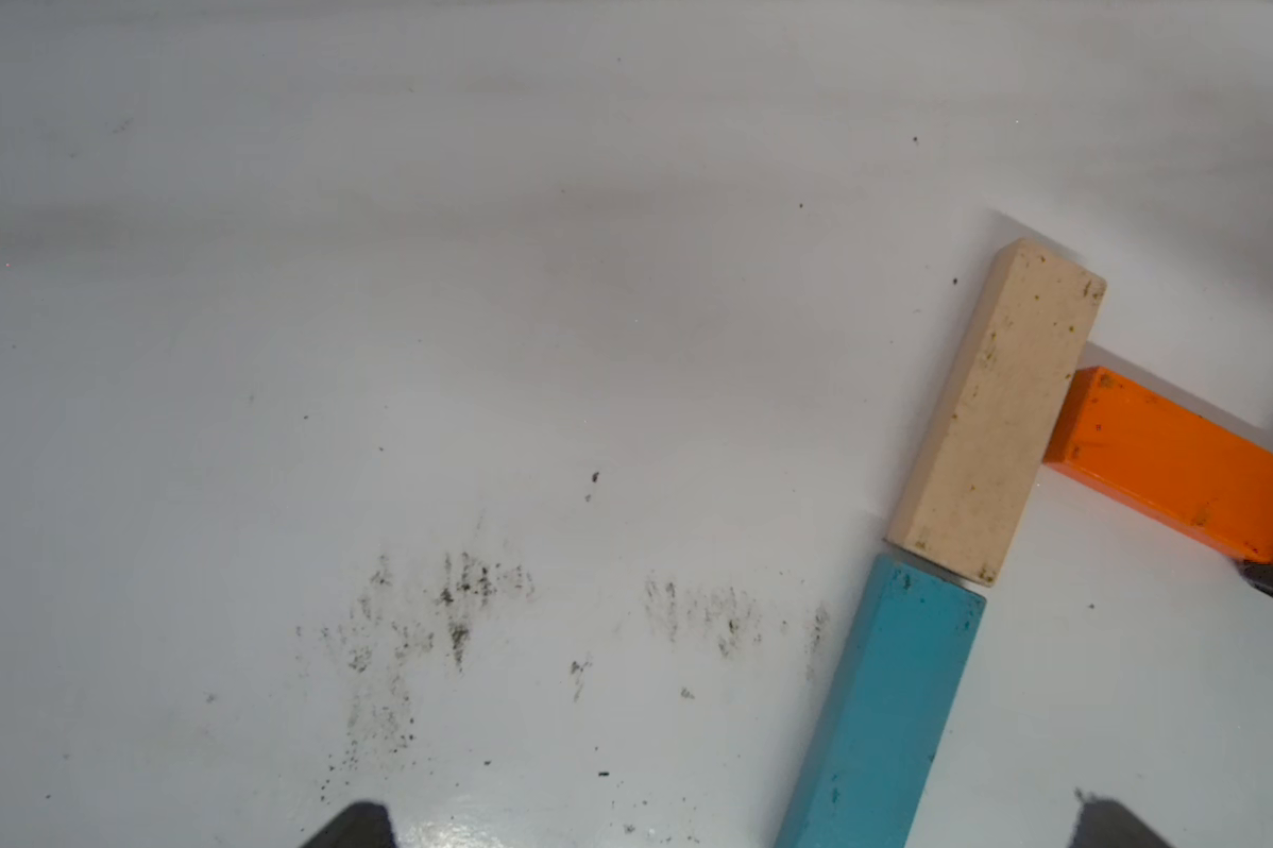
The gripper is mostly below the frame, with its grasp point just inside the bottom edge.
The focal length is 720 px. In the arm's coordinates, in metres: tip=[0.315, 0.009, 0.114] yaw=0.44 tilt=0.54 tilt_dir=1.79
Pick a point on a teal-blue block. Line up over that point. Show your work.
Teal-blue block: at (855, 796)
Going straight down, the gripper lands at: (688, 659)
Offset right in the image ≈ 0.043 m
Offset up in the image ≈ -0.031 m
Image right, in the arm's axes = (cos(yaw), sin(yaw)) = (cos(0.44), sin(0.44)) = (0.905, 0.426)
Image up, in the arm's axes = (-sin(yaw), cos(yaw)) = (-0.426, 0.905)
Move = offset right · image right + offset up · image up = 0.043 · (0.905, 0.426) + (-0.031) · (-0.426, 0.905) = (0.052, -0.010) m
Target = tip + move = (0.315, 0.009) + (0.052, -0.010) = (0.367, -0.001) m
Distance to move = √(0.052² + (-0.010)²) = 0.053 m
Lined up to begin with (within 0.02 m)? 0.053 ≥ 0.02, so no
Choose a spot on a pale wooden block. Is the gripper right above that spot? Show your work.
Pale wooden block: at (969, 487)
Going straight down, the gripper lands at: (688, 659)
Offset right in the image ≈ 0.076 m
Offset up in the image ≈ 0.044 m
Image right, in the arm's axes = (cos(yaw), sin(yaw)) = (cos(0.44), sin(0.44)) = (0.905, 0.426)
Image up, in the arm's axes = (-sin(yaw), cos(yaw)) = (-0.426, 0.905)
Move = offset right · image right + offset up · image up = 0.076 · (0.905, 0.426) + 0.044 · (-0.426, 0.905) = (0.050, 0.072) m
Target = tip + move = (0.315, 0.009) + (0.050, 0.072) = (0.365, 0.081) m
Distance to move = √(0.050² + 0.072²) = 0.088 m
Lined up (within 0.02 m)? 0.088 ≥ 0.02, so no
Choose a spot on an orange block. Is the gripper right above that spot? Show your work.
Orange block: at (1132, 442)
Going straight down, the gripper lands at: (688, 659)
Offset right in the image ≈ 0.123 m
Offset up in the image ≈ 0.056 m
Image right, in the arm's axes = (cos(yaw), sin(yaw)) = (cos(0.44), sin(0.44)) = (0.905, 0.426)
Image up, in the arm's axes = (-sin(yaw), cos(yaw)) = (-0.426, 0.905)
Move = offset right · image right + offset up · image up = 0.123 · (0.905, 0.426) + 0.056 · (-0.426, 0.905) = (0.087, 0.103) m
Target = tip + move = (0.315, 0.009) + (0.087, 0.103) = (0.402, 0.112) m
Distance to move = √(0.087² + 0.103²) = 0.135 m
Lined up (within 0.02 m)? 0.135 ≥ 0.02, so no
